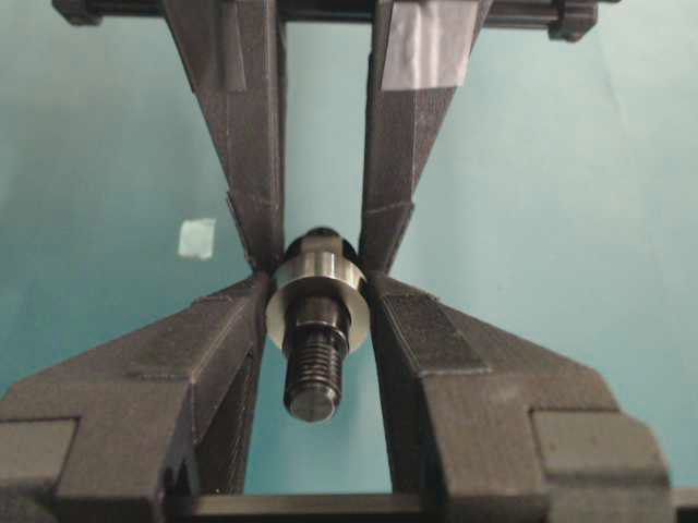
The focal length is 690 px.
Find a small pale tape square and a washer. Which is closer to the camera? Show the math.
Small pale tape square: pixel (196, 238), depth ≈ 20.5 cm
Washer: pixel (315, 287), depth ≈ 15.1 cm
Comparison: 15.1 < 20.5
Answer: washer
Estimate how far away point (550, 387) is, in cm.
8.0
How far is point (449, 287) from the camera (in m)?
0.213
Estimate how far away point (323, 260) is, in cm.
15.3
